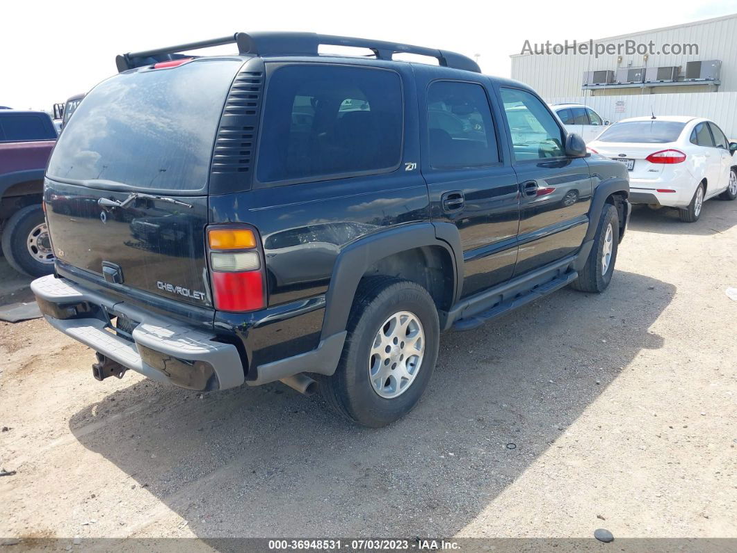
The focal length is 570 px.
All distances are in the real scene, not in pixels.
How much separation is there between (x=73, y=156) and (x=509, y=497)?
119 inches

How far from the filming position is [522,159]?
4.18 m

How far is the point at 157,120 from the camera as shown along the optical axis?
110 inches

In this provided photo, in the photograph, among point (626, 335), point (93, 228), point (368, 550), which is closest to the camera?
point (368, 550)

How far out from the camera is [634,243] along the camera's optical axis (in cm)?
788

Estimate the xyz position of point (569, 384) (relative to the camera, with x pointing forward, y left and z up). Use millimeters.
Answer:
(3914, -1385, -744)

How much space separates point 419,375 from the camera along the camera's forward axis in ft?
11.4

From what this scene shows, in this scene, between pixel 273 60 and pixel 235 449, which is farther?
pixel 235 449

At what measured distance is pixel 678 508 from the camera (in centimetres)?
270

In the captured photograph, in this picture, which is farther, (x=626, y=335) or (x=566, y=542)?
(x=626, y=335)

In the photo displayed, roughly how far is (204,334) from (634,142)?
8397 millimetres

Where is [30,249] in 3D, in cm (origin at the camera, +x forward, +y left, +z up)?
(630, 376, 30)

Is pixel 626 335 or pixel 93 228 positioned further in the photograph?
pixel 626 335

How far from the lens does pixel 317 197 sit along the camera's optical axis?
2705 millimetres

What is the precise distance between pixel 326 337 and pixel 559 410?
168 cm

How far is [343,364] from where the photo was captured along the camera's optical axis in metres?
2.98

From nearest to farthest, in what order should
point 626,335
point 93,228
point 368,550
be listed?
point 368,550
point 93,228
point 626,335

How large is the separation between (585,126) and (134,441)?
636 inches

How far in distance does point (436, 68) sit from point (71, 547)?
326 centimetres

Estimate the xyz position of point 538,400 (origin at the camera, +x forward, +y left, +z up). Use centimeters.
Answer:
(371, -111, -81)

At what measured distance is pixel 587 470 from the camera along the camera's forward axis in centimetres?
298

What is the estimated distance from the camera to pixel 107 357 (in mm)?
3199

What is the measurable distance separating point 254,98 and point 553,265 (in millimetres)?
3086
